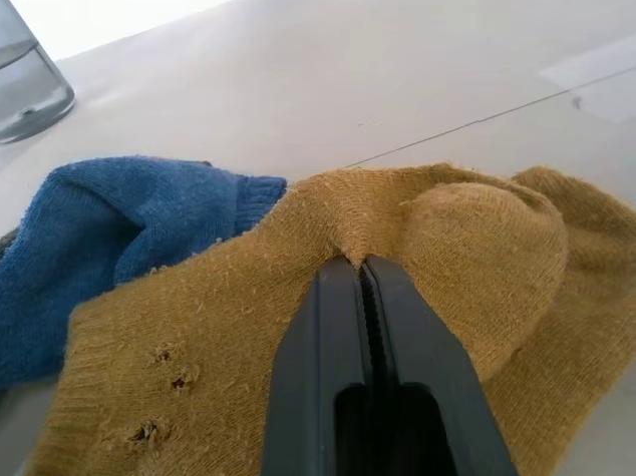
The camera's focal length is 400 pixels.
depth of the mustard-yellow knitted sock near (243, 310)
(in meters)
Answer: ~0.102 m
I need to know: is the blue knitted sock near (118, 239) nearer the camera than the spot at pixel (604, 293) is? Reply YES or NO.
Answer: NO
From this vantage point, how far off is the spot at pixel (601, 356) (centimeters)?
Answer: ~9.0 cm
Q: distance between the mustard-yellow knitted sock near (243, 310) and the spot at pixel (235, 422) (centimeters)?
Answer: ~2.7 cm
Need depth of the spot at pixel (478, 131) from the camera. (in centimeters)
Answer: ~16.7 cm
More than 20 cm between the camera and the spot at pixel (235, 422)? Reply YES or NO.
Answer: NO
